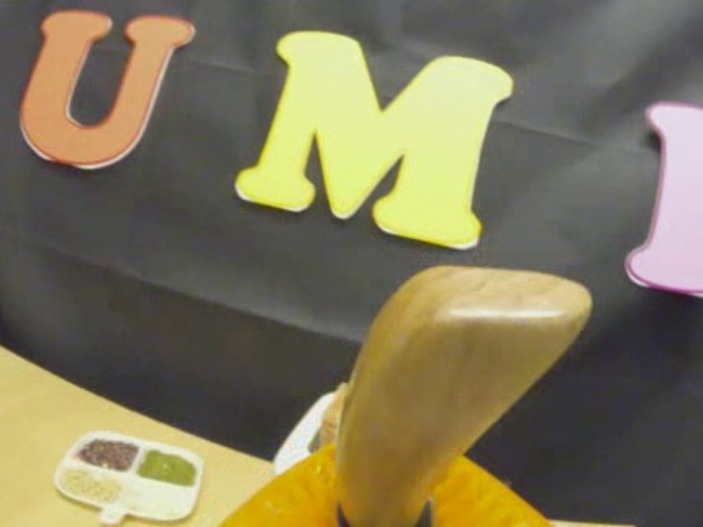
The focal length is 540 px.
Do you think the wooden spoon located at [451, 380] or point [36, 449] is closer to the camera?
The wooden spoon located at [451, 380].
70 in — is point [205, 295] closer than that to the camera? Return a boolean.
True
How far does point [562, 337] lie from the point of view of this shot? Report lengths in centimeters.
8.2 cm.
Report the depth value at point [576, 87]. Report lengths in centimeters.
67.2 cm.
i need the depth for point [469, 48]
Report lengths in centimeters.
70.1 cm.
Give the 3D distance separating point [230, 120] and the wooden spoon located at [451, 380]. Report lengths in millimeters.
750 mm.
